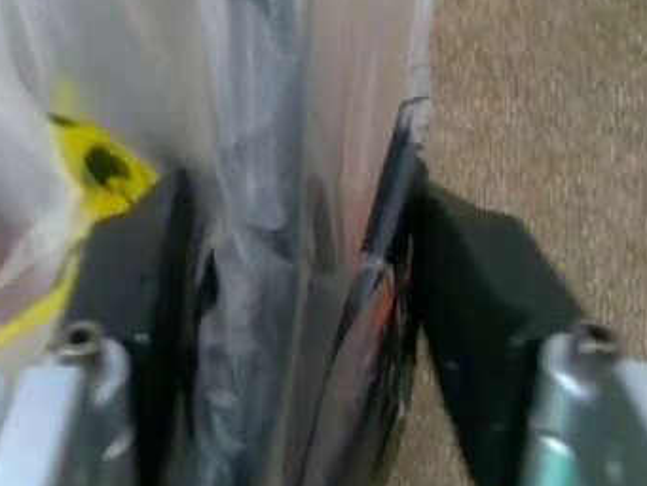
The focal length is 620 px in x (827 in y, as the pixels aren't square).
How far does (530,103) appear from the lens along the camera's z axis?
1.062 ft

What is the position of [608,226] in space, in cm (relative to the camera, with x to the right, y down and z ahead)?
(12.8, -0.6, 30.5)

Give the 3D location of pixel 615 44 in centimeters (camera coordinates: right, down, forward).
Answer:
(13.8, -7.2, 31.7)

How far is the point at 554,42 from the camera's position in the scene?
325mm

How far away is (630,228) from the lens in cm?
30.3

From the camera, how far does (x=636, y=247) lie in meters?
0.301

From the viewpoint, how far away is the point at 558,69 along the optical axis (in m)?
0.322

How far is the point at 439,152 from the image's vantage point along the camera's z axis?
1.095 feet

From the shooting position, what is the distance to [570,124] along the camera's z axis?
317 millimetres

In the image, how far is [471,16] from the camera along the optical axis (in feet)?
1.113

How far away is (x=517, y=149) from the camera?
1.058ft
